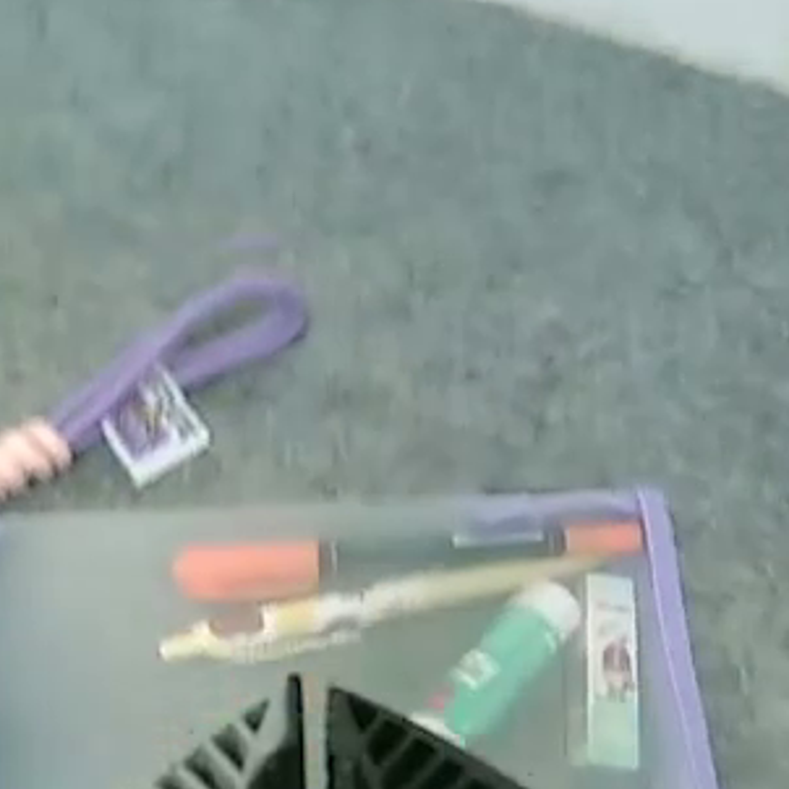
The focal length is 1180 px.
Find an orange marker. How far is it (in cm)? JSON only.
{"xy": [212, 570], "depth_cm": 34.6}
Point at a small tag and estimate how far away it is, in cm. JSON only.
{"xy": [155, 432], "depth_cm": 36.3}
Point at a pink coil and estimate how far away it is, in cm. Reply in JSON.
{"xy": [27, 453], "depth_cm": 34.1}
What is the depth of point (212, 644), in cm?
33.6
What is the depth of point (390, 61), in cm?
47.0
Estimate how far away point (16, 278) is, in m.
0.37
